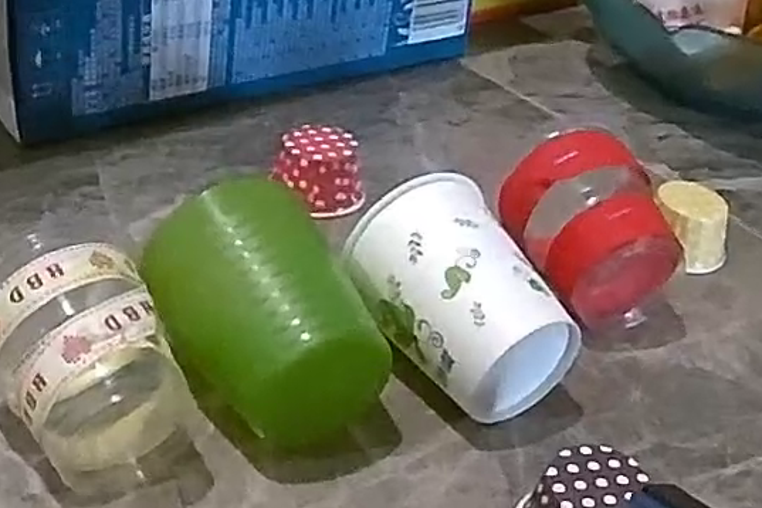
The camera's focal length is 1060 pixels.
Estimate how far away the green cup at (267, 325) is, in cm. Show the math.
True size ≈ 10.0 cm
Opposite edges: (189, 198), (336, 435)
Size in the image = √((336 − 189)² + (435 − 198)²) = 279 px
Depth = focal length × true size / size in the image = 1060 × 10.0 / 279 = 38.0 cm
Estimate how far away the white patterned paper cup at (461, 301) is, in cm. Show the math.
True size ≈ 9.8 cm
Opposite edges: (385, 194), (535, 403)
Size in the image = √((535 − 385)² + (403 − 194)²) = 257 px
Depth = focal length × true size / size in the image = 1060 × 9.8 / 257 = 40.4 cm
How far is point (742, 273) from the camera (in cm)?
49.2
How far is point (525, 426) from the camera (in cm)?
39.6
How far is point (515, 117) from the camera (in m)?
0.619
